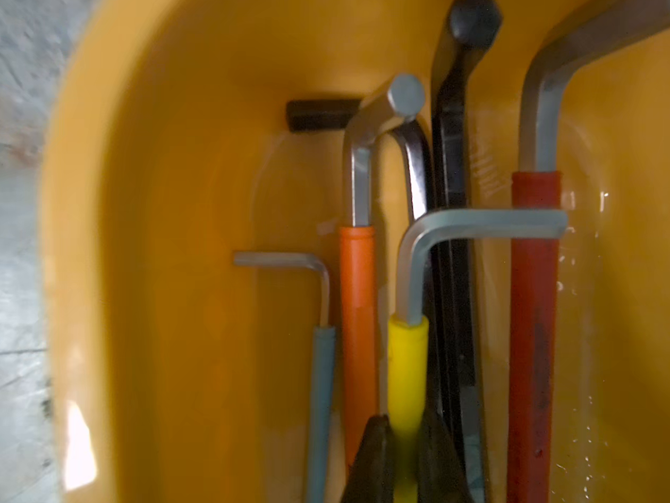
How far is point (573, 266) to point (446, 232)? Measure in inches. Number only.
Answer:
3.3
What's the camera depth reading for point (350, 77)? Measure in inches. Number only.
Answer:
3.7
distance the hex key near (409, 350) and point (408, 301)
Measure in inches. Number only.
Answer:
0.4
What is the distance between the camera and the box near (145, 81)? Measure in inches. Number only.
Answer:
2.3
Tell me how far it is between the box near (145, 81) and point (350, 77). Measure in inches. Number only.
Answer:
2.1
